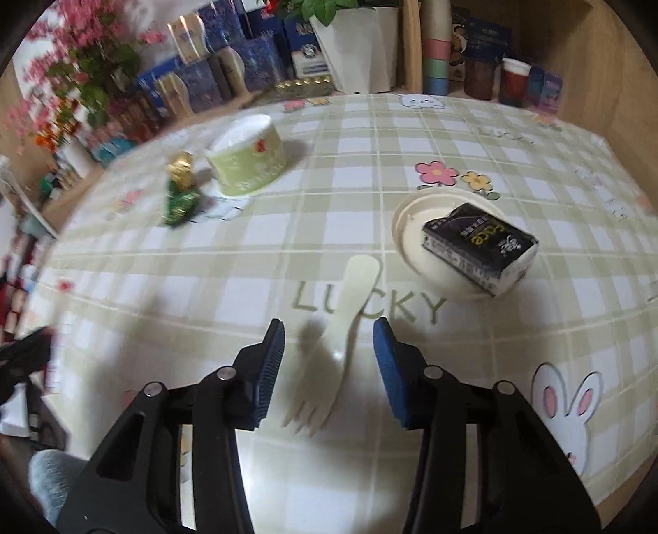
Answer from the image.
<question>Has the black tissue pack at 479,249 got more than 8 centimetres of space between it and the camera? Return a boolean.</question>
<answer>True</answer>
<question>Has the white lid at 411,242 got more than 40 centimetres of space between it and the camera? Return a boolean.</question>
<answer>False</answer>
<question>Has the surface at 311,196 got more than 10 centimetres of space between it and the camera? Return a boolean.</question>
<answer>True</answer>
<question>Has the white plastic fork at 341,341 got more than 34 centimetres of space between it and the camera? Return a boolean.</question>
<answer>False</answer>
